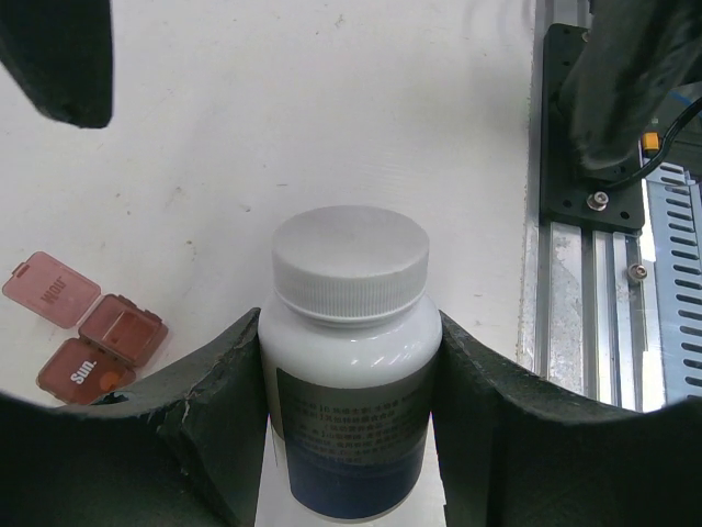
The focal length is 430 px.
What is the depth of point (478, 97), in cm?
33.9
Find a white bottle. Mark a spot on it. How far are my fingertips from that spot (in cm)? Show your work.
Where the fingertips would meet: pixel (351, 320), depth ≈ 14.9 cm
White bottle: pixel (349, 324), depth ≈ 9.7 cm
Ahead = object depth − fingertip depth = 9.7 − 14.9 = -5.2 cm
Right of the fingertips ≈ -0.1 cm
Down from the fingertips ≈ -0.5 cm
Total distance = √(ahead² + right² + down²) = √((-5.2)² + (-0.1)² + (-0.5)²) = 5.2 cm
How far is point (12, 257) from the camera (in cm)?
26.5
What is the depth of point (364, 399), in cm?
10.1
